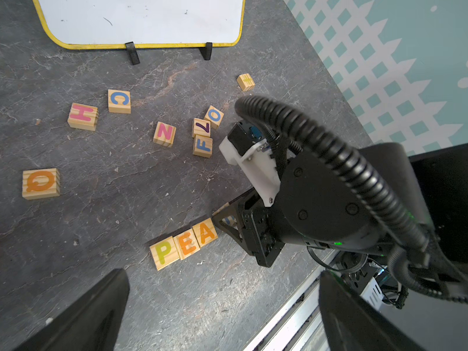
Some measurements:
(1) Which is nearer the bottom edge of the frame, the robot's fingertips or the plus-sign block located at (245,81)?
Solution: The robot's fingertips.
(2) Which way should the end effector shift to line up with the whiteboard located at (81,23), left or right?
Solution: Left.
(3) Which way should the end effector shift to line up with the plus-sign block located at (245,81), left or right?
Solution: Right.
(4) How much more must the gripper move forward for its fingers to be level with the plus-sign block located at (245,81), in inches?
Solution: About 15.6 inches.
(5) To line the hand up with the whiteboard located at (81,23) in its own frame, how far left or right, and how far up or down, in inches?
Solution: 7.8 inches left, 5.3 inches up.
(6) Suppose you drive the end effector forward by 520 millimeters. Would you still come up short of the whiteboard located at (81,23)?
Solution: No.
